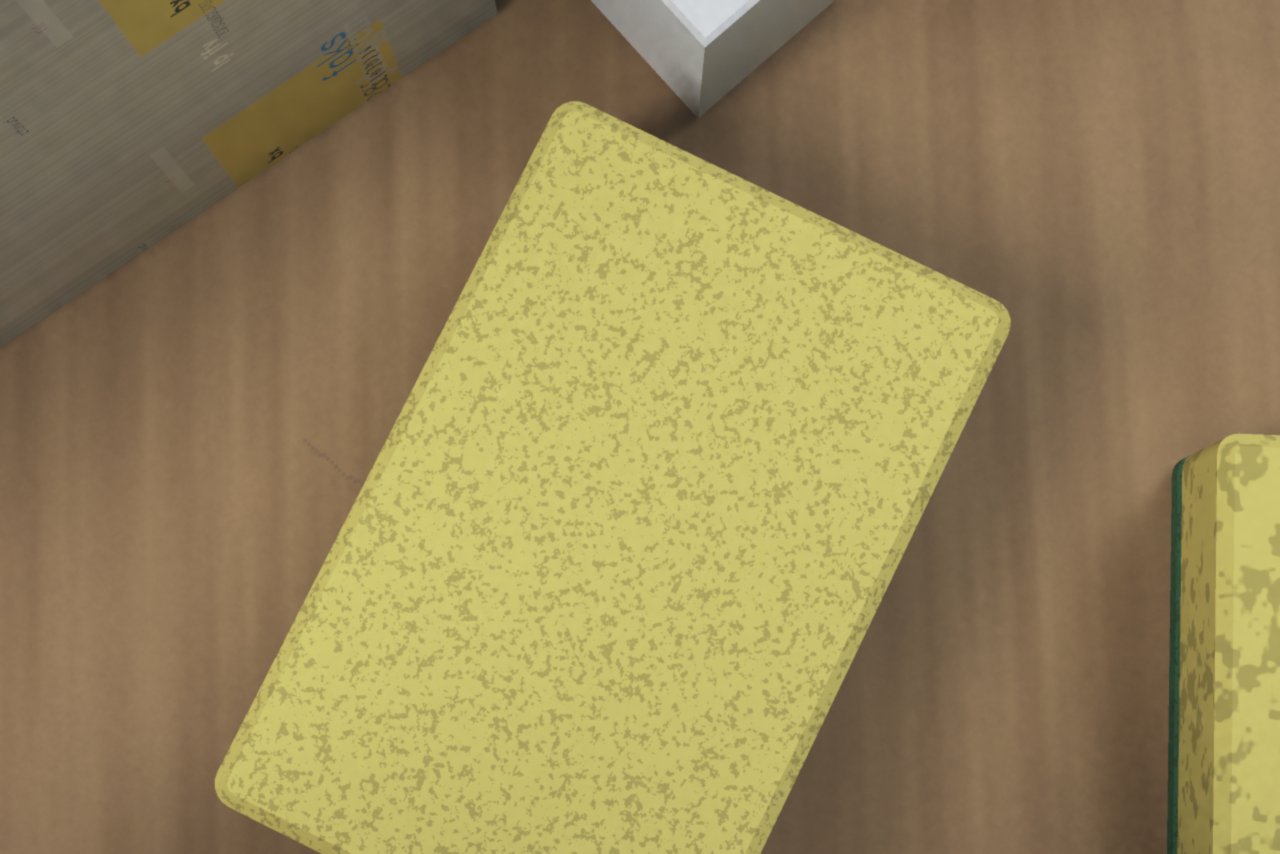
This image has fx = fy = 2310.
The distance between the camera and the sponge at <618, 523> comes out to 12 inches.
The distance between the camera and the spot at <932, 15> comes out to 14 inches.
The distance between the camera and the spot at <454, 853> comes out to 12 inches.
